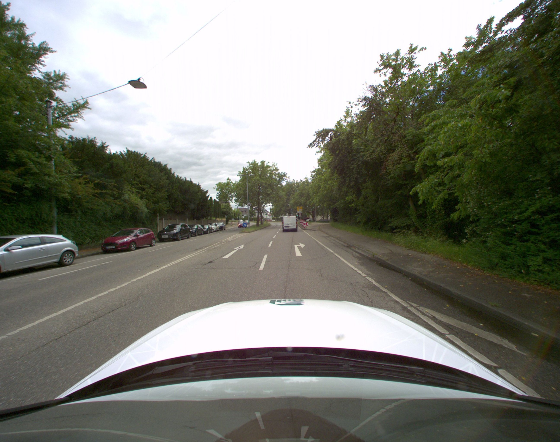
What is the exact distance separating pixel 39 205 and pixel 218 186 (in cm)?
2984

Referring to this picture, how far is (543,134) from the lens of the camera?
4.17 metres

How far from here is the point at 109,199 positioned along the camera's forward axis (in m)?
15.5

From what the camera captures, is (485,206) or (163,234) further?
(163,234)

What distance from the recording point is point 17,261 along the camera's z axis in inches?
284

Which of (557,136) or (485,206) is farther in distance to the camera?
(485,206)

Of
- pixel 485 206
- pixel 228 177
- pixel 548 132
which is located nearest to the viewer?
pixel 548 132

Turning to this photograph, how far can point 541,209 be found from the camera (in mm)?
4786

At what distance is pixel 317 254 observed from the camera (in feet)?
29.6

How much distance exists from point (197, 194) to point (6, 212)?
22146mm

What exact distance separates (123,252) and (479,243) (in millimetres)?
17086

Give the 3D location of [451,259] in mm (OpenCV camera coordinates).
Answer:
(5469, 1275, 6820)

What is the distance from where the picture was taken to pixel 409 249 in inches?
353

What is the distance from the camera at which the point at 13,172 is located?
8.90 m

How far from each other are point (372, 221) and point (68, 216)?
21.5m

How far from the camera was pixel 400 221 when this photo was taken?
11534mm

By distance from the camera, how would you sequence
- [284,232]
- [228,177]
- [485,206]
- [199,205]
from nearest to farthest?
[485,206] → [284,232] → [199,205] → [228,177]

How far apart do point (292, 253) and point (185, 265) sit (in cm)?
441

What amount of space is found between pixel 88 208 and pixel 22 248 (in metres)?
7.96

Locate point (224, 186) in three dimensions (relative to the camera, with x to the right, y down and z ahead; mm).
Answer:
(-10558, -5807, 37315)

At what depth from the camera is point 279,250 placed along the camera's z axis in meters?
10.5

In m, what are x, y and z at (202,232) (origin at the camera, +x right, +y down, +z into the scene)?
(-11.21, 1.80, 29.03)

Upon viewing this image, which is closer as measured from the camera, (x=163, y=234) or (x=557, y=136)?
(x=557, y=136)
